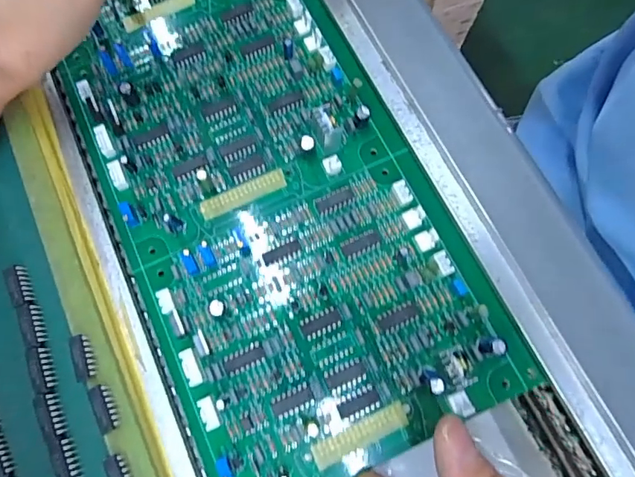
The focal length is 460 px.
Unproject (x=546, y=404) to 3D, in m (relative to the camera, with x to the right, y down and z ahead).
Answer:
(0.100, 0.073, 0.208)

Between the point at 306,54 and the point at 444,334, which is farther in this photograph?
the point at 306,54

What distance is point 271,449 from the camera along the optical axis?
197 millimetres

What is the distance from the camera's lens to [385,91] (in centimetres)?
23.8

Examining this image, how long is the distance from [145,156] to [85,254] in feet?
0.19

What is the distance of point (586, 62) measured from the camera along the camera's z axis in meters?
0.35

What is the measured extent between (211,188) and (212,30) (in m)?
0.09

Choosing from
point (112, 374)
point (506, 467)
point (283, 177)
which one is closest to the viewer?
point (112, 374)

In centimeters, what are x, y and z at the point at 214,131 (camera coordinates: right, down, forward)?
(-5.4, -5.6, 23.8)

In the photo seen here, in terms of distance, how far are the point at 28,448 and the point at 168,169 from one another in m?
0.14

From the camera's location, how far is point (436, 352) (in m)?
0.21

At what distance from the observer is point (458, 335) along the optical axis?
0.21 metres

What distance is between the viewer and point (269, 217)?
22.4cm

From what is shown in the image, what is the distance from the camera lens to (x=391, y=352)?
0.682ft

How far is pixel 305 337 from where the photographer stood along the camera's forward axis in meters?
0.21

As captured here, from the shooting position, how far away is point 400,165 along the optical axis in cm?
23.3

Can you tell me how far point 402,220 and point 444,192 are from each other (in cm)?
2.4

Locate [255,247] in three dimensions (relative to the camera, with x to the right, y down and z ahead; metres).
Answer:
(-0.030, 0.004, 0.220)

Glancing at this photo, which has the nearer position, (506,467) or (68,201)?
(68,201)

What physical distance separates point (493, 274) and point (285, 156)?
0.11 metres

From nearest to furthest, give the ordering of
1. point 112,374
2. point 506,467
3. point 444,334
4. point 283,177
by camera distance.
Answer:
point 112,374
point 444,334
point 283,177
point 506,467

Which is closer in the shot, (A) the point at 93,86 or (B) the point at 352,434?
(B) the point at 352,434

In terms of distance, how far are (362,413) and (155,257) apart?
0.391 feet
